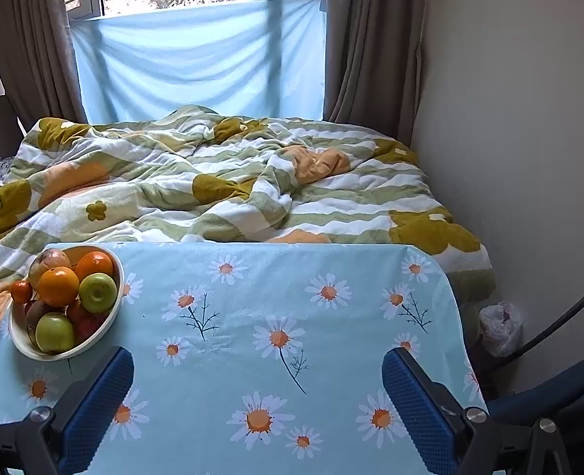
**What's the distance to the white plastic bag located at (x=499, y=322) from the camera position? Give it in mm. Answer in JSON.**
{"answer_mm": 676}

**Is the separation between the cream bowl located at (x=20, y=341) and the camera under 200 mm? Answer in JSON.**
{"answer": false}

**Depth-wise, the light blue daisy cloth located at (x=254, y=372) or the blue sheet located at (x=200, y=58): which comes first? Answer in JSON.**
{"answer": "light blue daisy cloth"}

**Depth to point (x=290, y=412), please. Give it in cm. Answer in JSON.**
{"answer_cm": 27.8}

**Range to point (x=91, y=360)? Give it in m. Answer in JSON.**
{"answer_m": 0.289}

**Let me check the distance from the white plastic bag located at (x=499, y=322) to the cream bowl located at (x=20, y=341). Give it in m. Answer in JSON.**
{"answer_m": 1.046}

